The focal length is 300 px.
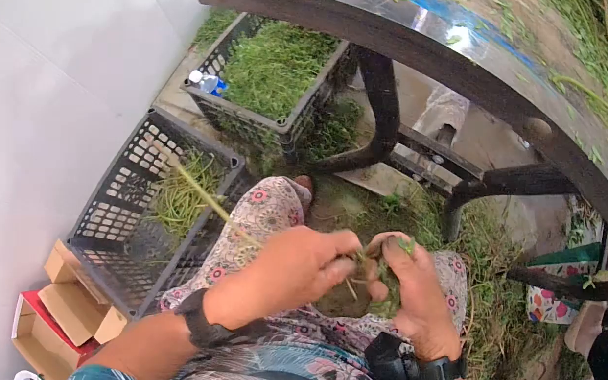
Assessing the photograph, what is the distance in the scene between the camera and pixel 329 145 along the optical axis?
0.975 m

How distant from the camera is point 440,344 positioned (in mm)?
251

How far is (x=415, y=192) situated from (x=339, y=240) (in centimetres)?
76.1

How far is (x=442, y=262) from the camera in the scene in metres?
0.454

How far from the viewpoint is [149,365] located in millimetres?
214

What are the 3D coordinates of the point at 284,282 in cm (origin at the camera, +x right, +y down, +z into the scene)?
(-1.5, 7.6, 23.8)

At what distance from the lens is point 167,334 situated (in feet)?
0.738

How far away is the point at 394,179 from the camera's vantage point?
947 mm

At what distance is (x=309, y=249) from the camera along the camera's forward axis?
0.245 m

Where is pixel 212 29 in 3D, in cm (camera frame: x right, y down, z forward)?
(-36.1, -70.9, 112.8)

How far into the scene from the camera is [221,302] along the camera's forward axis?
233mm

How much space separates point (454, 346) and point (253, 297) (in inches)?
8.22

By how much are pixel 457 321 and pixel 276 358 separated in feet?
0.966

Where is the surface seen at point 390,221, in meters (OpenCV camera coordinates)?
(0.274, 0.091, 0.924)

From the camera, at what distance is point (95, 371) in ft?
0.610
